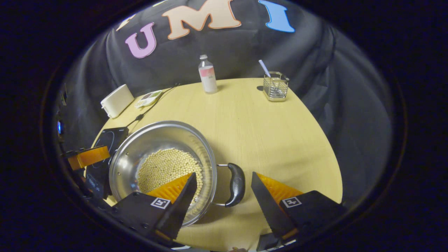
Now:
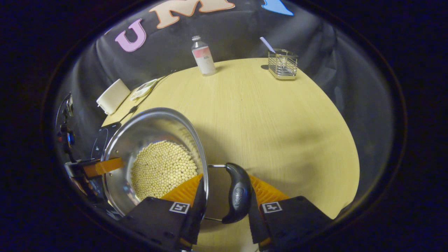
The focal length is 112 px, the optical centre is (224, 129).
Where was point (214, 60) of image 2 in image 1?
[216, 78]
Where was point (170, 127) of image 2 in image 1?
[179, 137]
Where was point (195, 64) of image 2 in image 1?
[199, 81]
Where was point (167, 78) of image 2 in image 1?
[172, 91]
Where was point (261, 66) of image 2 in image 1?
[257, 87]
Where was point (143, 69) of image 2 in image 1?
[149, 78]
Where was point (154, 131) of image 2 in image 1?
[164, 139]
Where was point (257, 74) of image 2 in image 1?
[252, 95]
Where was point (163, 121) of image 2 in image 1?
[174, 132]
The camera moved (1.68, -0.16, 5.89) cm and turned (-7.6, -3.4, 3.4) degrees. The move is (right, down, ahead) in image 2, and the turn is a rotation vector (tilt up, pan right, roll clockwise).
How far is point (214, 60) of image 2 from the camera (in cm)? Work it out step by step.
In image 1: (216, 78)
Lens distortion: too large to triangulate
Estimated depth ≈ 47.3 cm
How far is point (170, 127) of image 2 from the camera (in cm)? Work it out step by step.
In image 1: (179, 137)
Lens distortion: too large to triangulate
Estimated depth ≈ 18.8 cm
